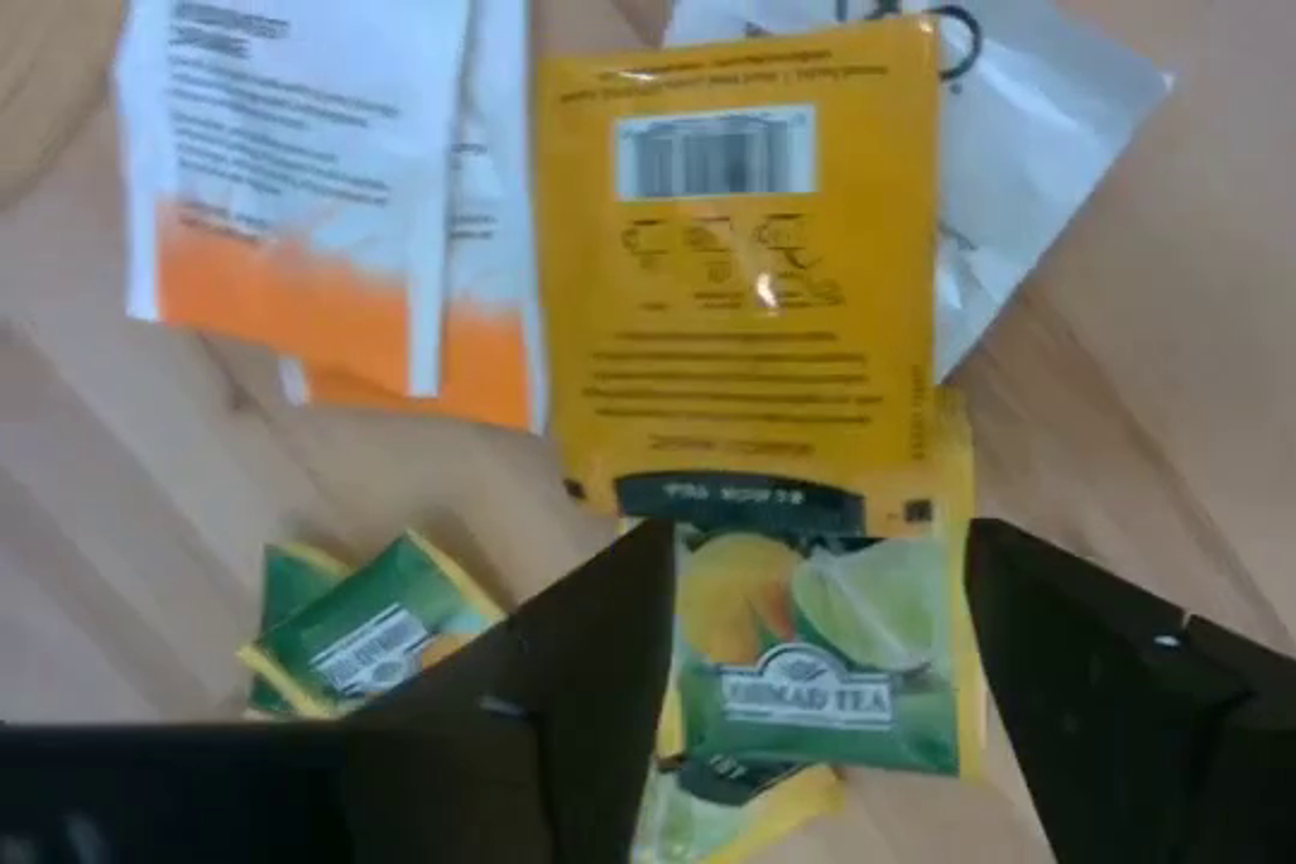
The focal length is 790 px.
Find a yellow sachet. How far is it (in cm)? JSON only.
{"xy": [738, 154], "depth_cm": 11.4}
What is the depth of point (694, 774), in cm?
16.3
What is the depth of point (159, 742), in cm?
3.5
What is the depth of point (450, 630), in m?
0.169
